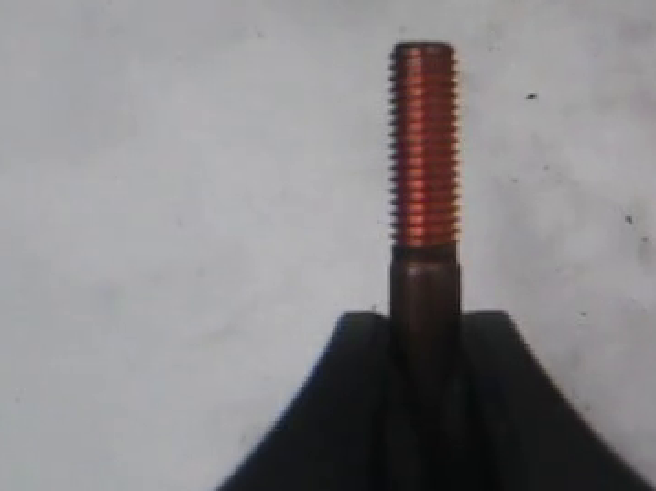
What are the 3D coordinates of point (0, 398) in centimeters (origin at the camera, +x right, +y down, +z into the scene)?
(-7.1, 3.2, 21.3)

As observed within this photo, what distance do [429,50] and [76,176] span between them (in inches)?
5.09

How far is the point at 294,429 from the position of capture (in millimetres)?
90

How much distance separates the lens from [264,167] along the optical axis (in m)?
0.206

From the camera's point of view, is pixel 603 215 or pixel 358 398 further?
pixel 603 215

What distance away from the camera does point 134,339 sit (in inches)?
8.18

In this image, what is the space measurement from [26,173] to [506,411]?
0.517 feet

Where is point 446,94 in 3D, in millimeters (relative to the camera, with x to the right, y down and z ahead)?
(14, -18, 108)

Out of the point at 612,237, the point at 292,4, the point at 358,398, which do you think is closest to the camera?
the point at 358,398

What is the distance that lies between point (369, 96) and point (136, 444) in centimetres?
9.0

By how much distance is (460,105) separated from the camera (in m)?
0.198

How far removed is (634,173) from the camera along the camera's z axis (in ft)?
0.619

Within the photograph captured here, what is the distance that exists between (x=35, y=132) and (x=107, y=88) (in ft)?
0.064

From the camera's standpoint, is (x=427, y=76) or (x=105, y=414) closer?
(x=427, y=76)

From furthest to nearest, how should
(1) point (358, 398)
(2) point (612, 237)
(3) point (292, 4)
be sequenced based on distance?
(3) point (292, 4) → (2) point (612, 237) → (1) point (358, 398)

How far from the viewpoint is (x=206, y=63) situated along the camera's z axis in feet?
0.693

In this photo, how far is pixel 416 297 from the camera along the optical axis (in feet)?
0.354

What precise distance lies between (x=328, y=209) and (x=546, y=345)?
0.183 feet

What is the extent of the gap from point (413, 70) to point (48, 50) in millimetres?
139

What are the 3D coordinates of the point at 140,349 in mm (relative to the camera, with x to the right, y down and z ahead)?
(-41, 22, 207)

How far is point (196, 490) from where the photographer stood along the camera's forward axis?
7.93 inches

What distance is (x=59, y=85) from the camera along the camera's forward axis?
21.8cm
